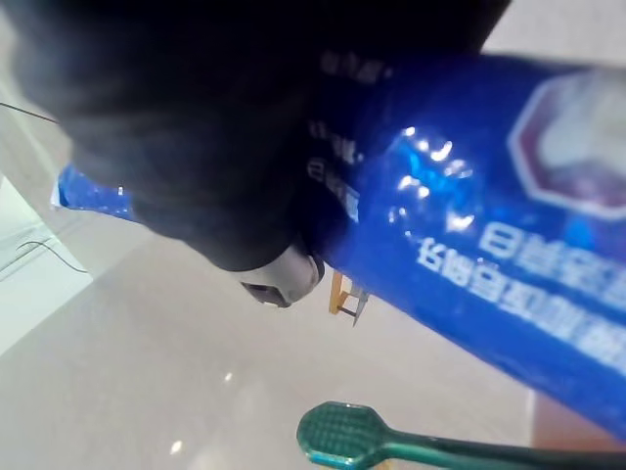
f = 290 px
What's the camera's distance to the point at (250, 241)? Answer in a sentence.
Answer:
The depth at the point at (250, 241) is 7.4 cm.
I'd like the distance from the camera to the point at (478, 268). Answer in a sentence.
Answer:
Looking through the camera, the point at (478, 268) is about 6.1 cm away.
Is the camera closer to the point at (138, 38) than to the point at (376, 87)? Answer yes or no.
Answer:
Yes.
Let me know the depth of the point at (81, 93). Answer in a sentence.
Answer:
The point at (81, 93) sits 4.7 cm from the camera.
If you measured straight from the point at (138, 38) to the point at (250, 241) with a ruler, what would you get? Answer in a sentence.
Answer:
Measured point to point, the point at (138, 38) and the point at (250, 241) are 4.4 cm apart.
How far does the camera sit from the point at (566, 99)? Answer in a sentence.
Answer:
From the viewpoint of this photo, the point at (566, 99) is 4.7 cm away.
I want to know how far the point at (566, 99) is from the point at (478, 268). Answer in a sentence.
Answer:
The segment joining the point at (566, 99) and the point at (478, 268) has a length of 3.2 cm.
